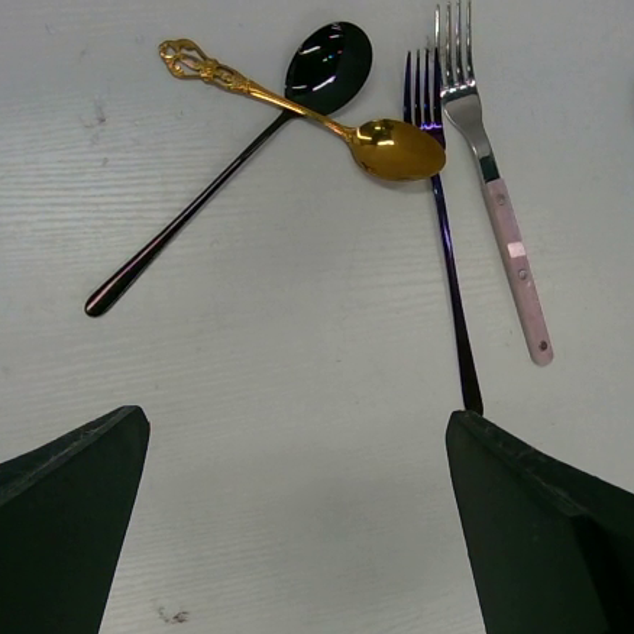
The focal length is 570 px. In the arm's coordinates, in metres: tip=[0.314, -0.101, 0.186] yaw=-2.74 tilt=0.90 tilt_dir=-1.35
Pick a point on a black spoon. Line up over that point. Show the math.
Black spoon: at (330, 65)
Where the gripper would land: (240, 385)
Offset right in the picture ≈ 0.045 m
Offset up in the picture ≈ 0.170 m
Picture right, in the arm's axes = (cos(yaw), sin(yaw)) = (cos(-2.74), sin(-2.74)) = (-0.920, -0.391)
Picture up, in the arm's axes = (-sin(yaw), cos(yaw)) = (0.391, -0.920)
Move = offset right × picture right + offset up × picture up = 0.045 × (-0.920, -0.391) + 0.170 × (0.391, -0.920) = (0.025, -0.174) m
New position = tip + move = (0.314, -0.101) + (0.025, -0.174) = (0.339, -0.275) m
Distance to move = √(0.025² + (-0.174)²) = 0.176 m
Lined up already (within 0.02 m)? 0.176 ≥ 0.02, so no
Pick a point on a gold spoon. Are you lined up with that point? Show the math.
Gold spoon: at (391, 151)
Where the gripper would land: (240, 385)
Offset right in the picture ≈ 0.079 m
Offset up in the picture ≈ 0.128 m
Picture right, in the arm's axes = (cos(yaw), sin(yaw)) = (cos(-2.74), sin(-2.74)) = (-0.920, -0.391)
Picture up, in the arm's axes = (-sin(yaw), cos(yaw)) = (0.391, -0.920)
Move = offset right × picture right + offset up × picture up = 0.079 × (-0.920, -0.391) + 0.128 × (0.391, -0.920) = (-0.023, -0.149) m
New position = tip + move = (0.314, -0.101) + (-0.023, -0.149) = (0.291, -0.250) m
Distance to move = √((-0.023)² + (-0.149)²) = 0.151 m
Lined up (within 0.02 m)? 0.151 ≥ 0.02, so no
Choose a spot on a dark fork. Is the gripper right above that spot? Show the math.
Dark fork: at (420, 90)
Where the gripper would land: (240, 385)
Offset right in the picture ≈ 0.101 m
Offset up in the picture ≈ 0.168 m
Picture right, in the arm's axes = (cos(yaw), sin(yaw)) = (cos(-2.74), sin(-2.74)) = (-0.920, -0.391)
Picture up, in the arm's axes = (-sin(yaw), cos(yaw)) = (0.391, -0.920)
Move = offset right × picture right + offset up × picture up = 0.101 × (-0.920, -0.391) + 0.168 × (0.391, -0.920) = (-0.027, -0.194) m
New position = tip + move = (0.314, -0.101) + (-0.027, -0.194) = (0.287, -0.295) m
Distance to move = √((-0.027)² + (-0.194)²) = 0.196 m
Lined up (within 0.02 m)? 0.196 ≥ 0.02, so no
